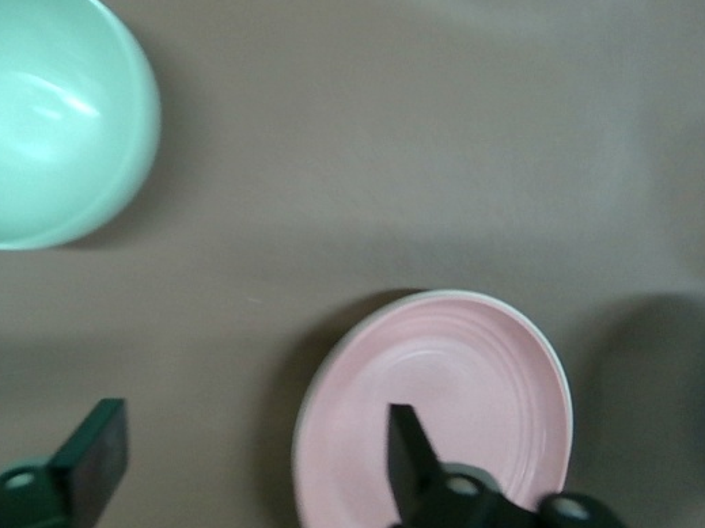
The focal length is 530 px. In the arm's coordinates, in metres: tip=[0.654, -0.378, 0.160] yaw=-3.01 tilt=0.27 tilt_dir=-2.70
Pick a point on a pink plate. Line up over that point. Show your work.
Pink plate: at (455, 354)
Where the gripper would land: (207, 341)
Offset right in the picture: about 0.158 m
Offset up in the picture: about -0.016 m
Picture right, in the arm's axes = (cos(yaw), sin(yaw)) = (cos(-3.01), sin(-3.01)) = (-0.991, -0.131)
Picture up, in the arm's axes = (-sin(yaw), cos(yaw)) = (0.131, -0.991)
Move = offset right * picture right + offset up * picture up = 0.158 * (-0.991, -0.131) + (-0.016) * (0.131, -0.991) = (-0.159, -0.005) m
Target = tip + move = (0.654, -0.378) + (-0.159, -0.005) = (0.495, -0.383) m
Length of the move = sqrt((-0.159)^2 + (-0.005)^2) = 0.159 m
Lined up before the move (within 0.02 m)? 0.159 >= 0.02, so no
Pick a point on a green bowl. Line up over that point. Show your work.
Green bowl: at (6, 110)
Where the gripper would land: (207, 341)
Offset right in the picture: about -0.106 m
Offset up in the picture: about 0.133 m
Picture right, in the arm's axes = (cos(yaw), sin(yaw)) = (cos(-3.01), sin(-3.01)) = (-0.991, -0.131)
Picture up, in the arm's axes = (-sin(yaw), cos(yaw)) = (0.131, -0.991)
Move = offset right * picture right + offset up * picture up = -0.106 * (-0.991, -0.131) + 0.133 * (0.131, -0.991) = (0.122, -0.118) m
Target = tip + move = (0.654, -0.378) + (0.122, -0.118) = (0.776, -0.496) m
Length of the move = sqrt(0.122^2 + (-0.118)^2) = 0.170 m
Lined up before the move (within 0.02 m)? 0.170 >= 0.02, so no
